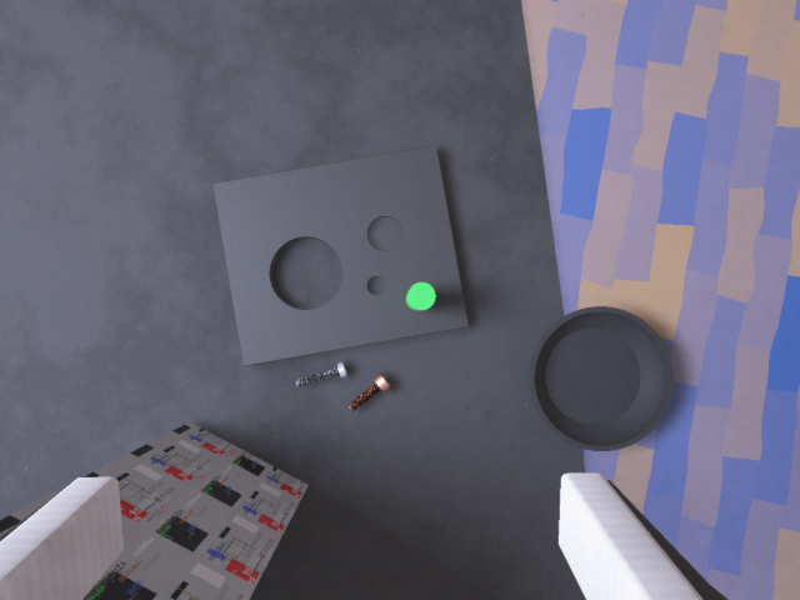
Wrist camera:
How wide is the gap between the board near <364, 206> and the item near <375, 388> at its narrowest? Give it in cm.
1.8
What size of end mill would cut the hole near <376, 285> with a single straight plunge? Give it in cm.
1.2
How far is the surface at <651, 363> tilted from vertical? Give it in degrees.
41
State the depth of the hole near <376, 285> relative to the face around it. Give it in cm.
0.5
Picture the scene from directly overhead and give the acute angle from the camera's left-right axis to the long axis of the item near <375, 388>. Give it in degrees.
38
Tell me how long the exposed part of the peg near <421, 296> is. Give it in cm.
5.2
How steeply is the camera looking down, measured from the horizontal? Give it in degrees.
89
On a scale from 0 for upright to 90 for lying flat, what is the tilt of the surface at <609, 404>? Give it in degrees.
90
